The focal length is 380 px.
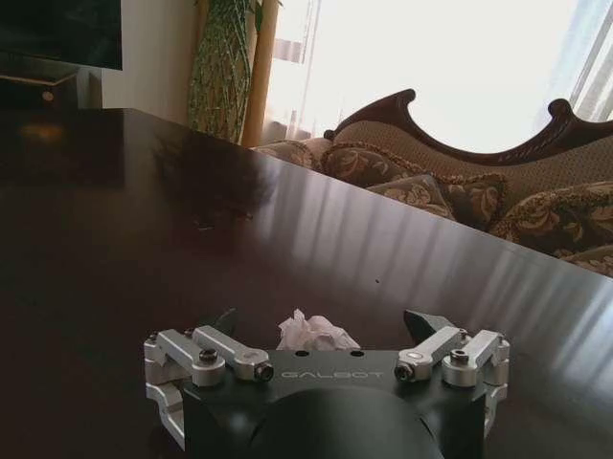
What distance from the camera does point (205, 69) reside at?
1916 millimetres

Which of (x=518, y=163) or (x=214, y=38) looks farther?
(x=214, y=38)

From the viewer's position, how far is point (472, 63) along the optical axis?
6.269 feet

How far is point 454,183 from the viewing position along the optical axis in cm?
137.4

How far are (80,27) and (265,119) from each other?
3.895ft

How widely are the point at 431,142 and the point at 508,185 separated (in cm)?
36.7

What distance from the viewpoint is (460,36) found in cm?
190.3

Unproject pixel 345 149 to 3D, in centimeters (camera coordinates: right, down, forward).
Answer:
(17.5, -33.4, 151.9)

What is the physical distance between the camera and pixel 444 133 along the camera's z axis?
206.9cm

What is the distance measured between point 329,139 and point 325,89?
2.381 ft

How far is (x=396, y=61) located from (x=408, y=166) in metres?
0.957

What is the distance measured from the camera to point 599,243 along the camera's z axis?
3.650 ft

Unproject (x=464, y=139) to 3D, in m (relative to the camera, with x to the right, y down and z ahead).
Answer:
(0.882, -0.507, 2.031)

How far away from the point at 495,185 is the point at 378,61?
1.176 metres

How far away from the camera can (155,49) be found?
2382mm

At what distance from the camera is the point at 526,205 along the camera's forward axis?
123.2 cm

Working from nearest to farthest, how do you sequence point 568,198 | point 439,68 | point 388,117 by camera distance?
point 568,198 → point 388,117 → point 439,68

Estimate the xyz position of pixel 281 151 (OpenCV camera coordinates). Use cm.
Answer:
(-8.0, -30.6, 142.6)

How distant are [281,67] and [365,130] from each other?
1152 mm

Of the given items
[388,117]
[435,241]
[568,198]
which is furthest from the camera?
[388,117]

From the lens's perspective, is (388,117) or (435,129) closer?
(388,117)

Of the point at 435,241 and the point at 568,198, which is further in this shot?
the point at 568,198

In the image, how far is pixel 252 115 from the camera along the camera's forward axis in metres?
2.594
